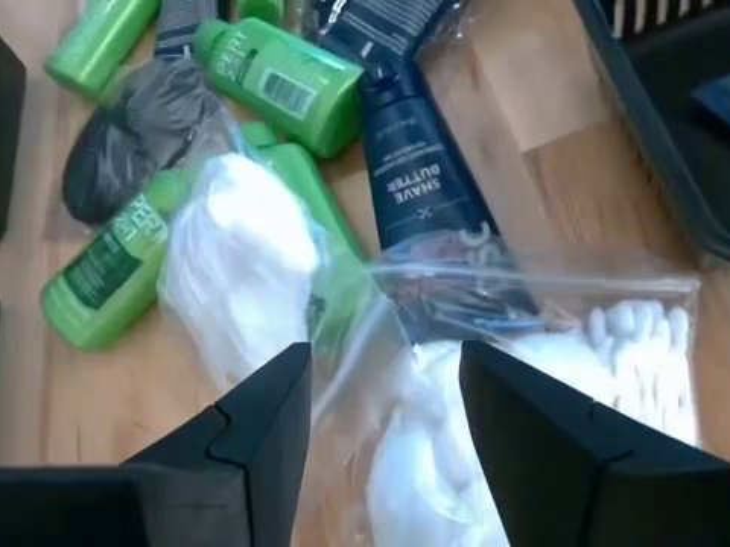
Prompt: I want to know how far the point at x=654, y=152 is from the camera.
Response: 113 millimeters

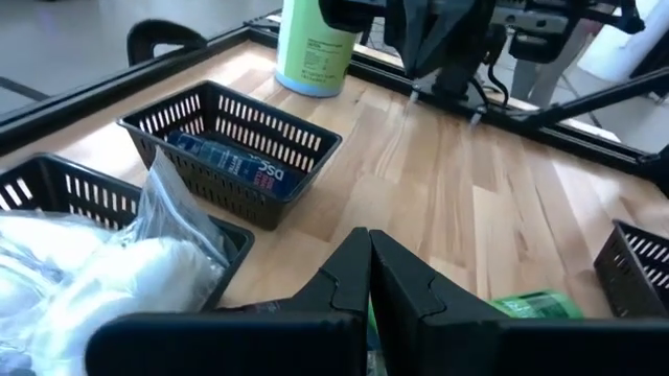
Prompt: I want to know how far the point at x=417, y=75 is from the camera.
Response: 212 millimeters

